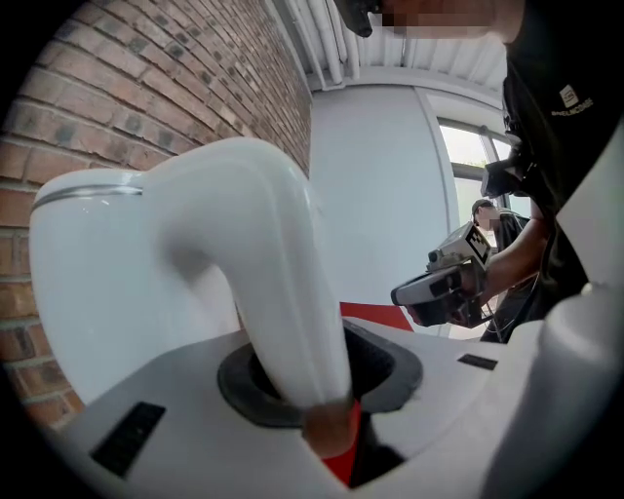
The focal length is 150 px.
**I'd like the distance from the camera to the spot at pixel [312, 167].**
1.079 meters

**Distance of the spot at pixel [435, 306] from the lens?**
0.184 meters

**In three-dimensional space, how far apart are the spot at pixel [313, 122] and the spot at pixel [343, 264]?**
1.264 meters

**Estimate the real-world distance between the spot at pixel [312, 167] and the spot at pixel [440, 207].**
1.003 meters

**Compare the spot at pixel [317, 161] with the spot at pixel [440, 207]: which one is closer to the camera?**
the spot at pixel [440, 207]

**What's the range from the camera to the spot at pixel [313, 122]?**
1.083 meters

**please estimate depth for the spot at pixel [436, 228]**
0.851 meters

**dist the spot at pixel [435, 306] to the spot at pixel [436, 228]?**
0.964 meters

